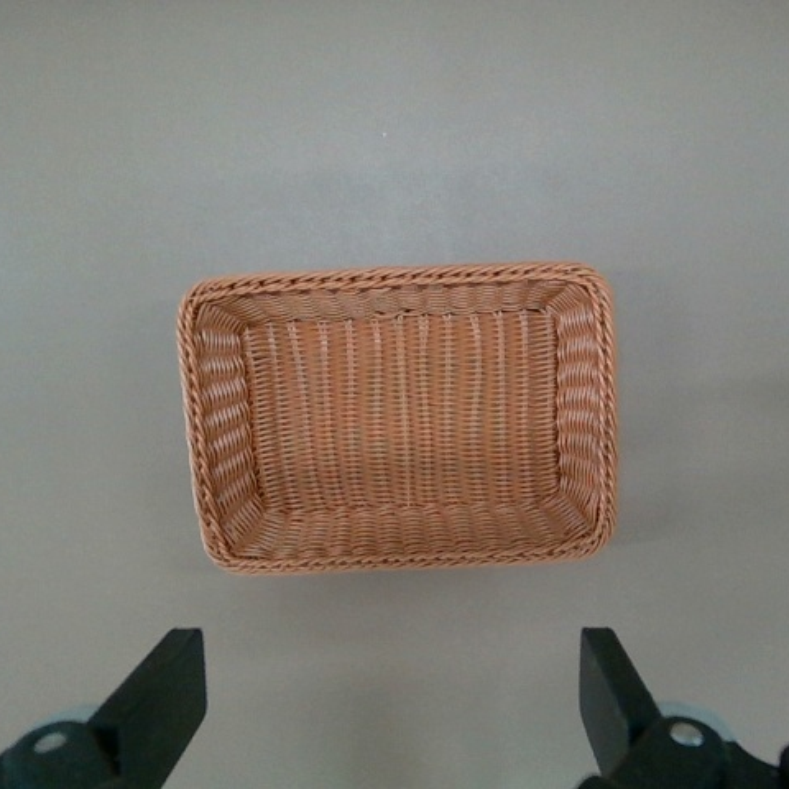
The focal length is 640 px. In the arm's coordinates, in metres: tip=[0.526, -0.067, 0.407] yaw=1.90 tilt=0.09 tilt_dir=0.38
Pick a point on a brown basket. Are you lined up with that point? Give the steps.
Brown basket: at (390, 418)
Going straight down, the gripper lands at: (420, 392)
Gap right in the image ≈ -0.027 m
Gap up in the image ≈ -0.023 m
Image right, in the arm's axes = (cos(yaw), sin(yaw)) = (cos(1.90), sin(1.90)) = (-0.323, 0.946)
Image up, in the arm's axes = (-sin(yaw), cos(yaw)) = (-0.946, -0.323)
Move = gap right × image right + gap up × image up = -0.027 × (-0.323, 0.946) + (-0.023) × (-0.946, -0.323) = (0.030, -0.018) m
New position = tip + move = (0.526, -0.067) + (0.030, -0.018) = (0.556, -0.085) m
Length of the move = √(0.030² + (-0.018)²) = 0.035 m
Lined up (within 0.02 m)? 0.035 ≥ 0.02, so no
